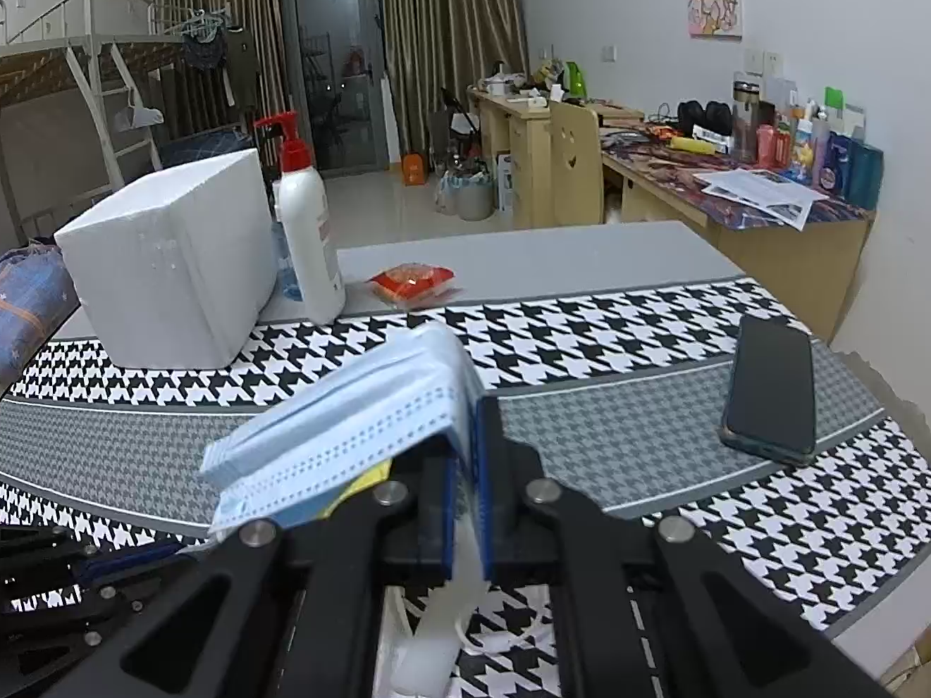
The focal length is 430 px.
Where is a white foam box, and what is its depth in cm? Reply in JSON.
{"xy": [175, 266], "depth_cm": 28.9}
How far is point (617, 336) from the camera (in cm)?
35.7
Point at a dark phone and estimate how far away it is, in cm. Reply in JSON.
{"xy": [770, 391], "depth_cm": 25.8}
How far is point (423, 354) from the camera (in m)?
0.109
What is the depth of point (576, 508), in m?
0.074
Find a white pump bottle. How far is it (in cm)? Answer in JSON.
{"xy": [309, 238], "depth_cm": 35.9}
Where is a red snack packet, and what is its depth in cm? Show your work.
Position in the image: (414, 284)
Edges: (377, 295), (450, 270)
Span in pixels = sqrt((450 - 377)**2 + (295 - 270)**2) = 77 px
Physical span ~ 7.8 cm
Distance from the camera = focal length * physical span / span in pixels = 430 * 7.8 / 77 = 43.6 cm
